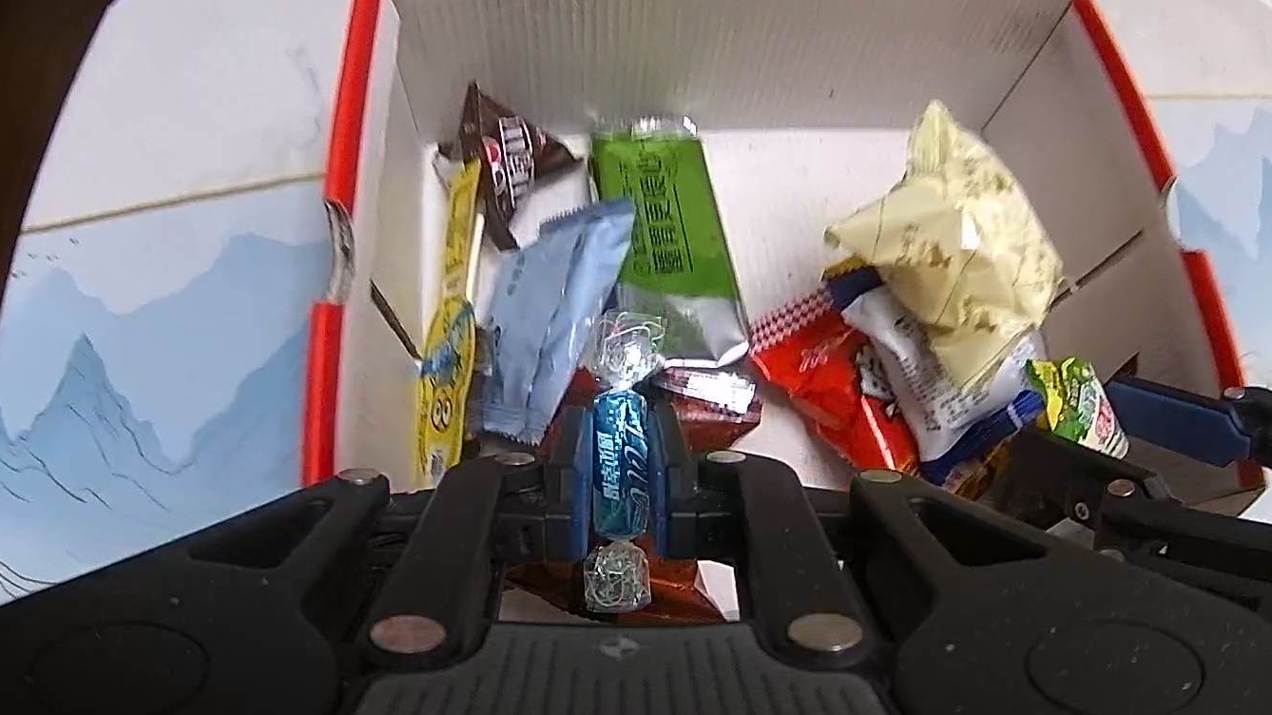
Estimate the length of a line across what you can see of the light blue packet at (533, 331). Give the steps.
Real size: about 8.6 cm
Edge pixels: (489, 433), (589, 204)
Size in pixels = sqrt((589 - 489)^2 + (433 - 204)^2) = 250 px
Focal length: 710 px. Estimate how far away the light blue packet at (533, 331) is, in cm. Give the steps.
Depth = focal length * real size / size in pixels = 710 * 8.6 / 250 = 24.4 cm
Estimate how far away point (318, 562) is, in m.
0.070
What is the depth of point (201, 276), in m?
0.277
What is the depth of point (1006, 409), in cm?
21.7
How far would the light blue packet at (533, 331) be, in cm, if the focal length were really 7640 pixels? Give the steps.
Depth = focal length * real size / size in pixels = 7640 * 8.6 / 250 = 262.8 cm
